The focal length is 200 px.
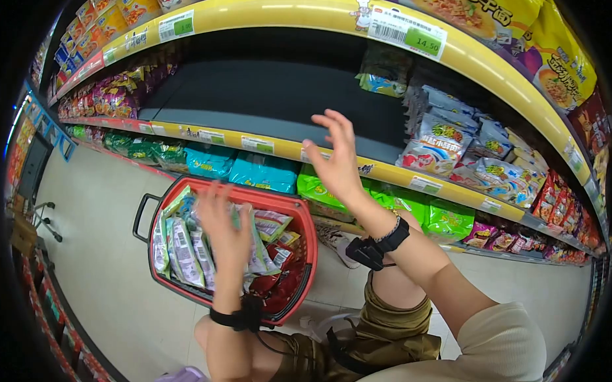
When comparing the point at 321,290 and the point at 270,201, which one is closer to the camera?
the point at 270,201

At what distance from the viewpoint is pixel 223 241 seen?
11.49 inches

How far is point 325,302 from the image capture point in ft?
2.287

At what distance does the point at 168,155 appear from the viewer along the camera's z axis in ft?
1.980

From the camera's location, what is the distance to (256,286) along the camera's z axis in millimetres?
453

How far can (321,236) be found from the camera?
772mm

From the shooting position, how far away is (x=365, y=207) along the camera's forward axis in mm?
290

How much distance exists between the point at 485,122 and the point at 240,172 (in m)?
0.630

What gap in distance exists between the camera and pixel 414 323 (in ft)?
1.104

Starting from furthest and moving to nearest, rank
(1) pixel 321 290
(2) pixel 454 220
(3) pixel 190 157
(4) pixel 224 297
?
(1) pixel 321 290 → (3) pixel 190 157 → (2) pixel 454 220 → (4) pixel 224 297

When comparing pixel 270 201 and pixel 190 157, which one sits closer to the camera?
pixel 270 201

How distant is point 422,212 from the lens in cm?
52.9

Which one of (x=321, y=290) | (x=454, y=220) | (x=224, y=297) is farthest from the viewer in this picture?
(x=321, y=290)

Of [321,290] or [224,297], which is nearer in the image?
[224,297]

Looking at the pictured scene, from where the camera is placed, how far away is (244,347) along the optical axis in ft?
0.858

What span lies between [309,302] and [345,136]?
65.8cm

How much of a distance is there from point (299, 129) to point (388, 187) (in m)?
0.309

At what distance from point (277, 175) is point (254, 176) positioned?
0.071 meters

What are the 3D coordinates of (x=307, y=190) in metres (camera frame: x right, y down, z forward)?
(0.005, -0.001, 0.542)

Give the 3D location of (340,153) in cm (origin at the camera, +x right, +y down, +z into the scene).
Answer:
(5.0, -5.5, 28.7)

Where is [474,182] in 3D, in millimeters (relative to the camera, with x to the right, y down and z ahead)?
(353, -19, 318)

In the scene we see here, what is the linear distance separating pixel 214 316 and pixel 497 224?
0.972 meters

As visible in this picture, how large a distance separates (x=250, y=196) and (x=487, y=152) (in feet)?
1.879
